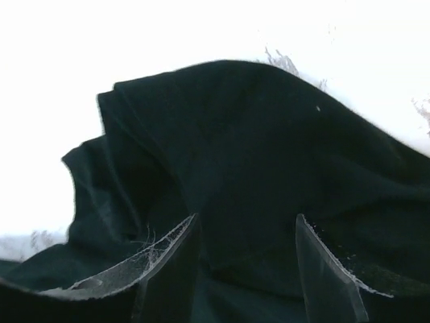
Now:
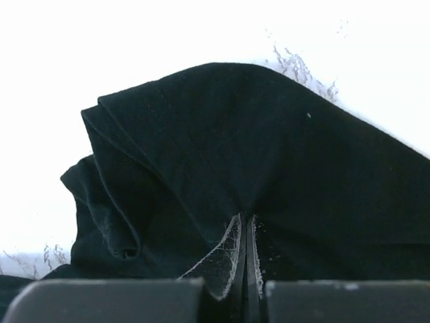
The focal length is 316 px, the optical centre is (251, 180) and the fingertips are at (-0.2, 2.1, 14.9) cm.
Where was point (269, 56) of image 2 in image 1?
[260, 56]
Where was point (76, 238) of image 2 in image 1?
[74, 220]
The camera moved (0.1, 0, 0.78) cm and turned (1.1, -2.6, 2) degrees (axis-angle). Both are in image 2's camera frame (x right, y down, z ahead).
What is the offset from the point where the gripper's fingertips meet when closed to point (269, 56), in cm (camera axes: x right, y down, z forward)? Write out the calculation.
Same point in image 1: (260, 56)
Lens distortion: small
Without the rotation = (260, 56) rotated by (-1.1, 2.6, -2) degrees = (270, 62)
Shift in y = 62 - 56 = 6 px, too small to triangulate
Estimated depth ~ 14.8 cm
Right of the camera = (x - centre x) * depth / focal length = (269 - 251) * 14.8 / 316 = 0.8 cm
Down from the camera = (y - centre y) * depth / focal length = (56 - 180) * 14.8 / 316 = -5.8 cm
From the fingertips = (right, down, depth) - fingertips = (0.8, -5.8, 14.8) - (-0.2, 2.1, 14.9) = (1.0, -7.9, -0.1) cm
Between the fingers? no
